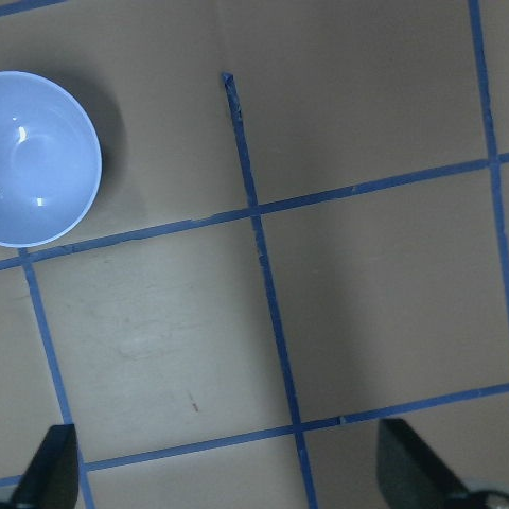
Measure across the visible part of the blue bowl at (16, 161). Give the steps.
Real size ≈ 14.7 cm
Edges: (15, 71), (15, 246)
Size in the image = 246 - 71 = 175 px
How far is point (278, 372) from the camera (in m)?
0.519
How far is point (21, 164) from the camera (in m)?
0.483
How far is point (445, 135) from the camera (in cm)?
48.3
